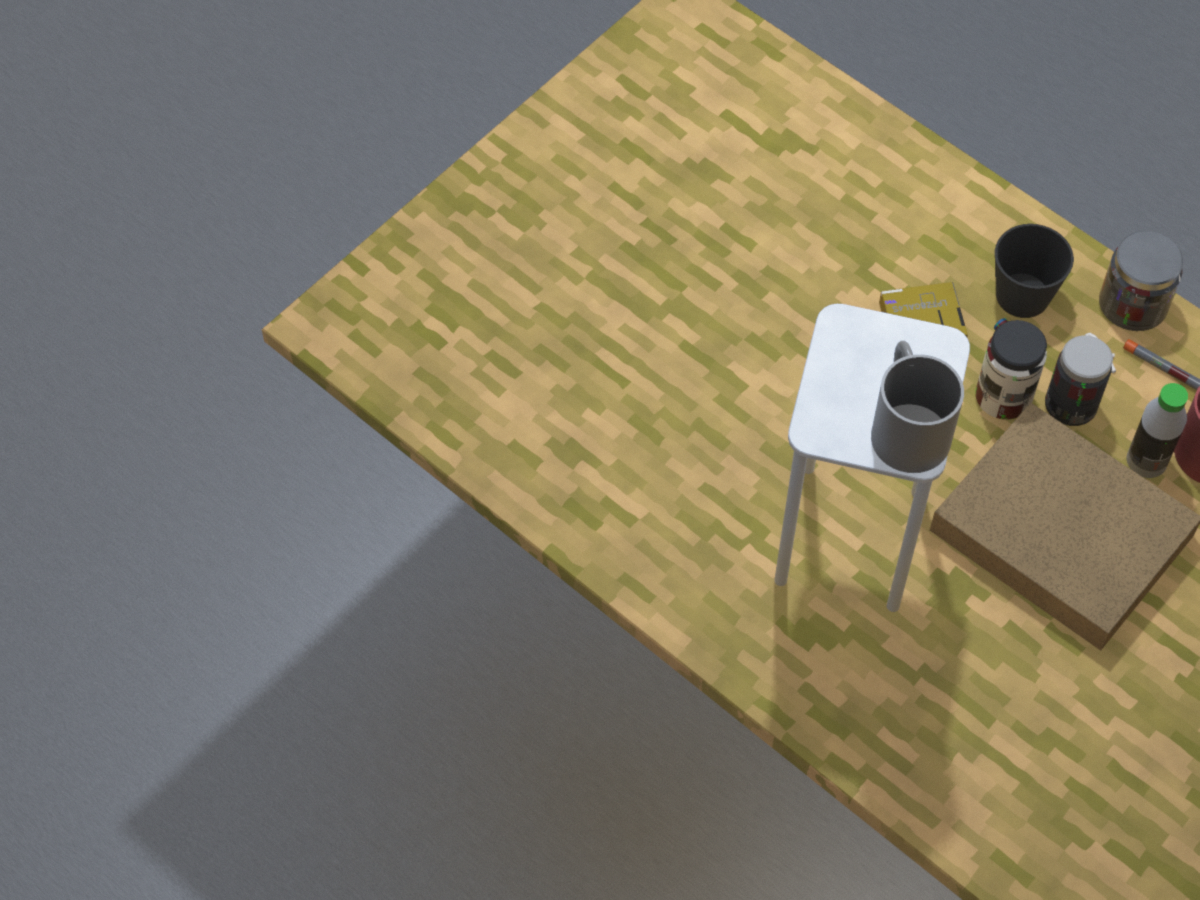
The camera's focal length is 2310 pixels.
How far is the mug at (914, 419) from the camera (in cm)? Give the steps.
Physical size ~ 11.5 cm
Edge pixels: (901, 470), (931, 356)
Size in the image = sqrt((931 - 901)**2 + (470 - 356)**2) = 118 px
Distance = focal length * physical size / size in the image = 2310 * 11.5 / 118 = 225.1 cm
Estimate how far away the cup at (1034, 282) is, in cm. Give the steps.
Physical size ~ 10.7 cm
Edge pixels: (1034, 224), (1034, 316)
Size in the image = 316 - 224 = 92 px
Distance = focal length * physical size / size in the image = 2310 * 10.7 / 92 = 268.7 cm
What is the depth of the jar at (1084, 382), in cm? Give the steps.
Physical size ~ 5.9 cm
Edge pixels: (1053, 372), (1104, 389)
Size in the image = sqrt((1104 - 1053)**2 + (389 - 372)**2) = 54 px
Distance = focal length * physical size / size in the image = 2310 * 5.9 / 54 = 252.4 cm
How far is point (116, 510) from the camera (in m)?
3.559
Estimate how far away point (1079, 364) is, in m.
2.569
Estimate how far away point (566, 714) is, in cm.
339.1
